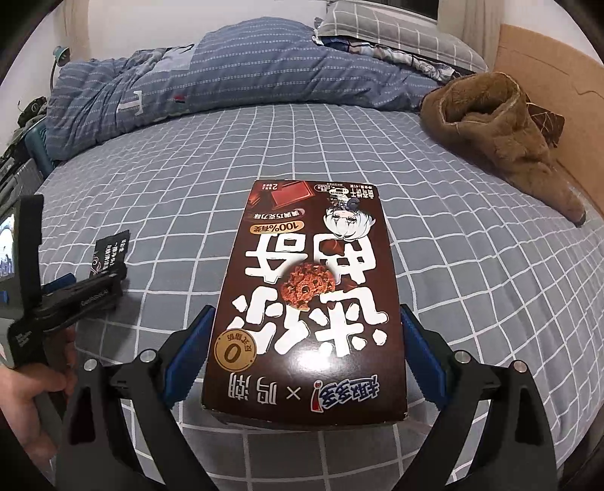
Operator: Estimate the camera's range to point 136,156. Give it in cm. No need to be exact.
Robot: 41
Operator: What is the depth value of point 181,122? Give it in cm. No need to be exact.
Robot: 54
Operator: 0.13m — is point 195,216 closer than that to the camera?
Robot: No
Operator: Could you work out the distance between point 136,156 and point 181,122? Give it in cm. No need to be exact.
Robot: 20
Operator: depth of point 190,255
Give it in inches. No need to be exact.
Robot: 8
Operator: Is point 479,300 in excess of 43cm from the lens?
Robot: No
